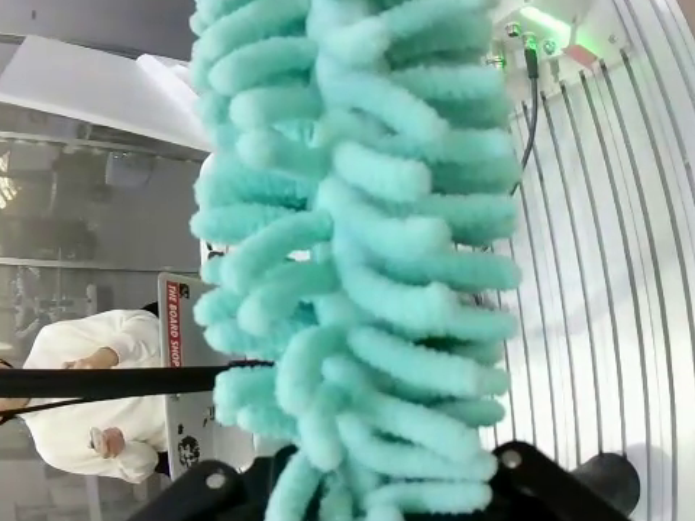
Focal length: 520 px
### Could you check which is nearer to the camera, point column 133, row 466 or point column 543, row 194? Reply in plain English.
Point column 543, row 194 sits closer.

### Could you check which is nearer to the camera, point column 23, row 122 or point column 630, row 44? Reply in plain English.
Point column 630, row 44 sits closer.

### Could you check which is nearer to the camera, point column 70, row 489 or point column 569, row 193? Reply in plain English.
Point column 569, row 193 sits closer.

### Where along the depth axis is point column 656, row 152, counting from the camera? Reply in plain English.
Depth: 460 millimeters.

### Estimate the real-world distance between point column 569, row 193 and point column 23, row 122. Reply in plain English.
2526 millimeters or so.

### Estimate the distance that separates point column 133, row 466 and point column 70, row 489. Reply in plain English.
That's roughly 1025 millimeters.

